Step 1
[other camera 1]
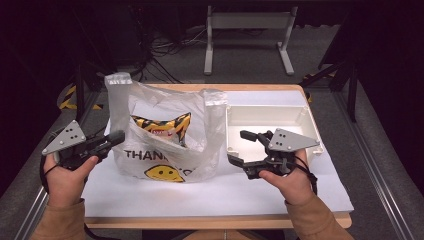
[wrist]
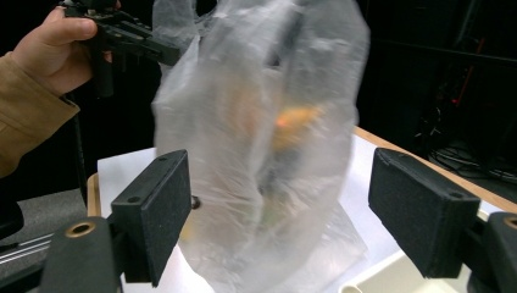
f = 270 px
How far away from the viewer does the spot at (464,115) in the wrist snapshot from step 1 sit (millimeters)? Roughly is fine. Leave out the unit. 1744
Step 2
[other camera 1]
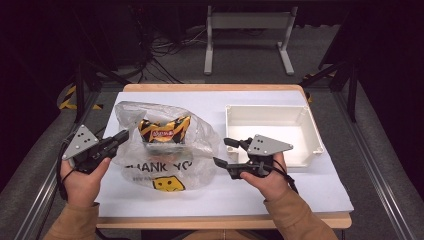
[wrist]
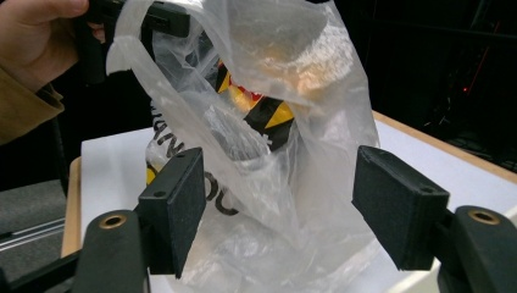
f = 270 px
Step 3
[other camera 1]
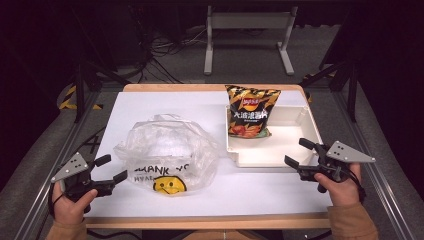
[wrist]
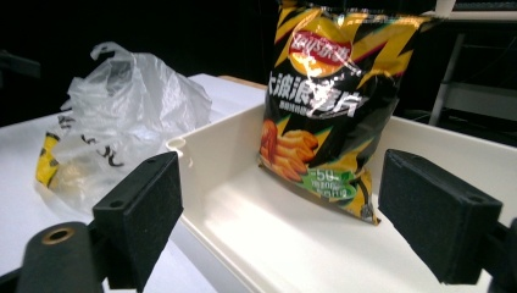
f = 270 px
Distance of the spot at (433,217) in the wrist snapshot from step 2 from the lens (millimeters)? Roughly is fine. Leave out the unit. 68
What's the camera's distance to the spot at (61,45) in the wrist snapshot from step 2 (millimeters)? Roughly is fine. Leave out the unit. 284
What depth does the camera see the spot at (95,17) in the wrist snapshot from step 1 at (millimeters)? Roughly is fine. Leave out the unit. 310
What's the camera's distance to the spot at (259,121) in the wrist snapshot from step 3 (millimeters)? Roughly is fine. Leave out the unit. 329
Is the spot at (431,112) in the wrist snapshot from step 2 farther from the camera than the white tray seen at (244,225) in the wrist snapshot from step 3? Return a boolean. True
